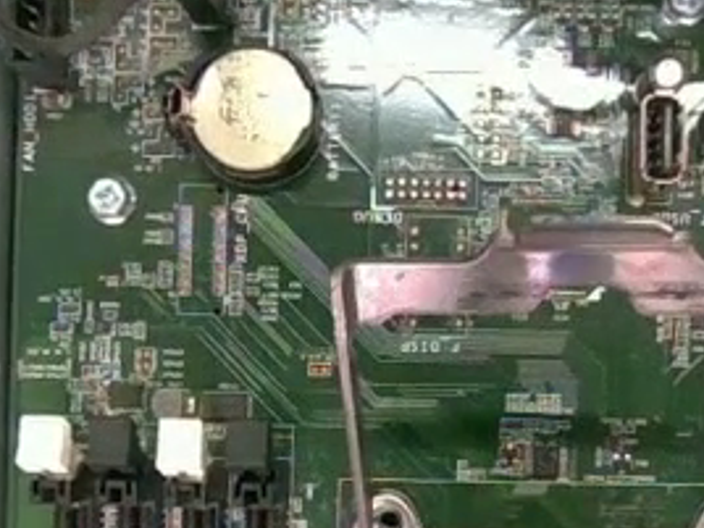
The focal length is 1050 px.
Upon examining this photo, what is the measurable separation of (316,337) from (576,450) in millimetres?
47

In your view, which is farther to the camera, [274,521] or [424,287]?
[274,521]

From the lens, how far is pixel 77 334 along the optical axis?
18.1 centimetres

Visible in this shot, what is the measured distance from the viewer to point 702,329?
169mm

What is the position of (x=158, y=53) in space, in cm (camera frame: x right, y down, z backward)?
(-3.2, -3.5, -18.7)

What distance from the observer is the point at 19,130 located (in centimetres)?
18.7

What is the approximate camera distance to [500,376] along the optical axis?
172 mm

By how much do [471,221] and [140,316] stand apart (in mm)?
57

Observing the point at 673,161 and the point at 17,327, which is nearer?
the point at 673,161

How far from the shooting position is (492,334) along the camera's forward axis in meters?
0.173

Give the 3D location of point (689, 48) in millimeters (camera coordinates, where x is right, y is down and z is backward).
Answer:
(57, -37, -176)

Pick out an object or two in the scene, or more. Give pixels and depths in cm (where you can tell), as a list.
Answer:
- metal load plate (579, 295)
- motherboard (450, 101): 18.0 cm

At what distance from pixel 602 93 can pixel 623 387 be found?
0.164 ft

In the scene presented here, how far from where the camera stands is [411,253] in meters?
0.176

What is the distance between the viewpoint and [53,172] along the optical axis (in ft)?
0.609

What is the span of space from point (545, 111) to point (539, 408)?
0.050 meters

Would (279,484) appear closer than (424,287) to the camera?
No

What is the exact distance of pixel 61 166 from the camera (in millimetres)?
186
